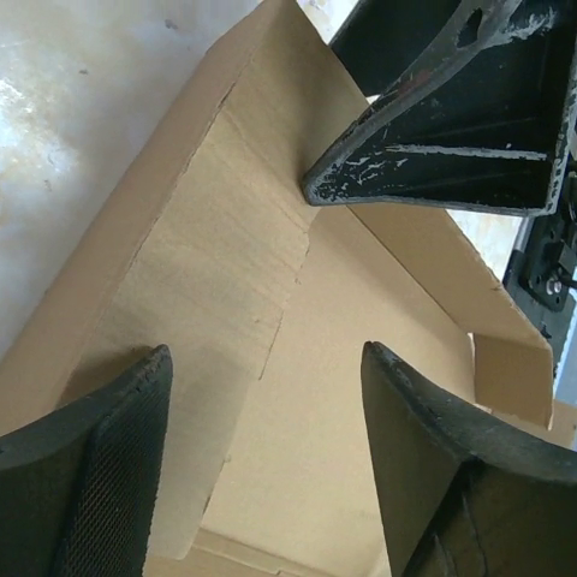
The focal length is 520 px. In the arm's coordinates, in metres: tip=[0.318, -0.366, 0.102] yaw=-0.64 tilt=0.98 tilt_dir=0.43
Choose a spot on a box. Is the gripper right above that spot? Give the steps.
Box: pixel (228, 273)
Where the gripper would land: (225, 344)
Gap right in the image: about 0.001 m
Gap up in the image: about 0.022 m
Image right, in the arm's axes = (cos(yaw), sin(yaw)) = (cos(-0.64), sin(-0.64)) = (0.802, -0.597)
Image up, in the arm's axes = (-sin(yaw), cos(yaw)) = (0.597, 0.802)
Move = gap right * image right + gap up * image up = 0.001 * (0.802, -0.597) + 0.022 * (0.597, 0.802) = (0.014, 0.017) m
Target = tip + move = (0.318, -0.366) + (0.014, 0.017) = (0.332, -0.349) m
Length of the move = sqrt(0.014^2 + 0.017^2) = 0.022 m
Lined up (within 0.02 m)? 0.022 >= 0.02, so no
